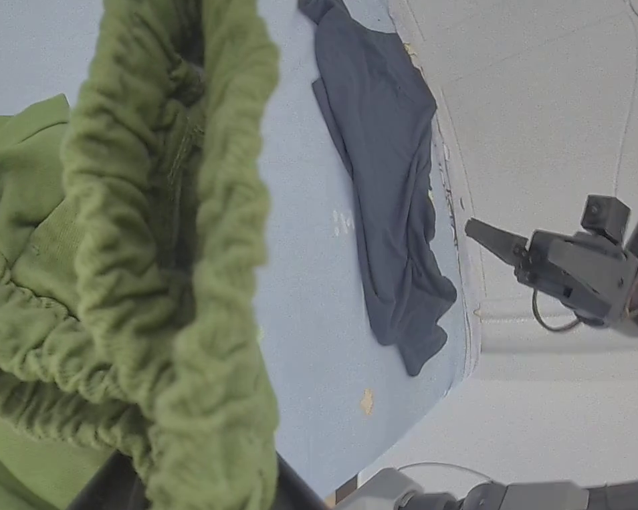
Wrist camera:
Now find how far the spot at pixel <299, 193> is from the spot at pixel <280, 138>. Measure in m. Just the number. 0.069
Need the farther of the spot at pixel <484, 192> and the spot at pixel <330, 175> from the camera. spot at pixel <484, 192>
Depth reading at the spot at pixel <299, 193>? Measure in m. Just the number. 0.412
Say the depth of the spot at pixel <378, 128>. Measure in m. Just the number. 0.579
